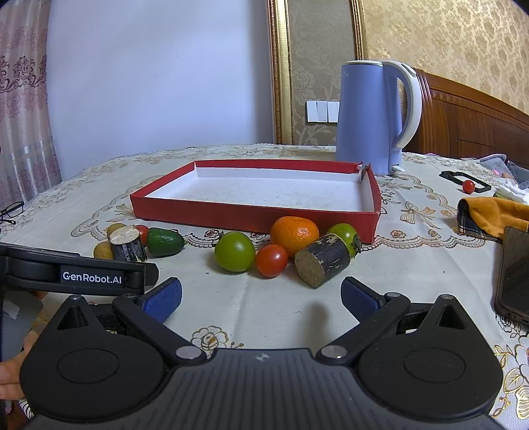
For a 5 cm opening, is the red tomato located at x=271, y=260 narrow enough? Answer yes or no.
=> yes
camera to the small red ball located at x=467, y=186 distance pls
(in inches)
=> about 13.5 in
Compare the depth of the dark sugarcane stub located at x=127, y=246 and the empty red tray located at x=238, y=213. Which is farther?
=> the empty red tray
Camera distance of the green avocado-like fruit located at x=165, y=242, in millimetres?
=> about 231 mm
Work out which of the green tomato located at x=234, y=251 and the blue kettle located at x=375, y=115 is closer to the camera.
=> the green tomato
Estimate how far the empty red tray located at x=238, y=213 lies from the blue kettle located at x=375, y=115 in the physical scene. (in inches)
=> about 13.2 in
